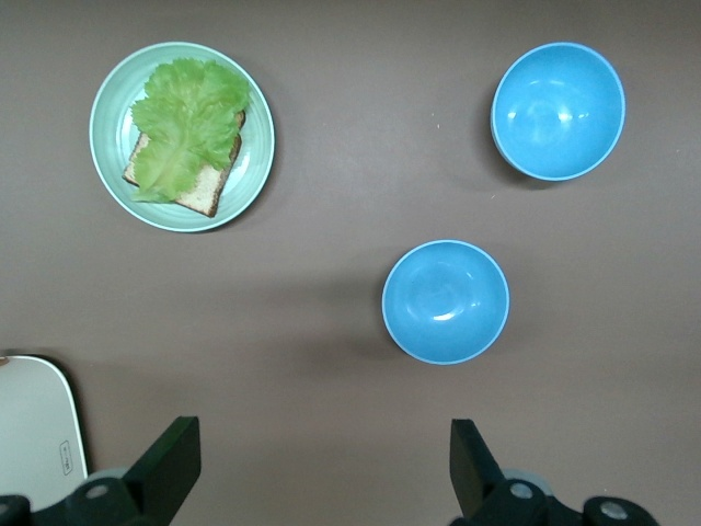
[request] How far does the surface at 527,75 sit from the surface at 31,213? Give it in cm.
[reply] ~57.7 centimeters
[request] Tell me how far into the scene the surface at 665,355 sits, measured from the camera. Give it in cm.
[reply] ~50.7 centimeters
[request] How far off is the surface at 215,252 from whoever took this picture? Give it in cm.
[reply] ~49.6 centimeters
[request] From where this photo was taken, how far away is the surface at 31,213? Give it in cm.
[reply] ~49.1 centimeters
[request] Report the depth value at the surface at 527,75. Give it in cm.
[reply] ~44.0 centimeters
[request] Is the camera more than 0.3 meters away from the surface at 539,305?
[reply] yes
